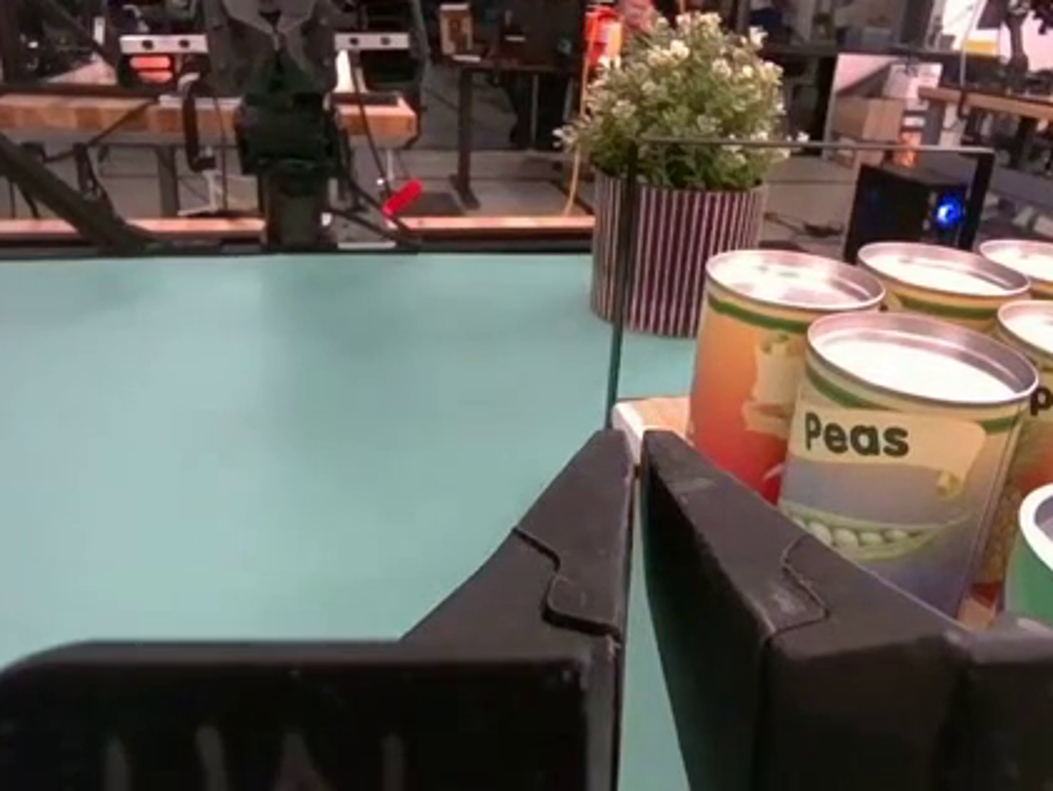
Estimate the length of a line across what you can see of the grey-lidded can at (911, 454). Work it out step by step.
Actual span: about 6.6 cm
Edges: (794, 415), (1000, 485)
Span in the image = sqrt((1000 - 794)^2 + (485 - 415)^2) = 218 px
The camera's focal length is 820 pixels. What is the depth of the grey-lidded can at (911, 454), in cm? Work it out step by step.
Distance = focal length * actual span / span in the image = 820 * 6.6 / 218 = 24.8 cm
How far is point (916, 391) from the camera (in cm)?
23.0
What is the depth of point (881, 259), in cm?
34.5
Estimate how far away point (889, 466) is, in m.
0.240
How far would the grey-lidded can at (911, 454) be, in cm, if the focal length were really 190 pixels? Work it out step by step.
Distance = focal length * actual span / span in the image = 190 * 6.6 / 218 = 5.8 cm
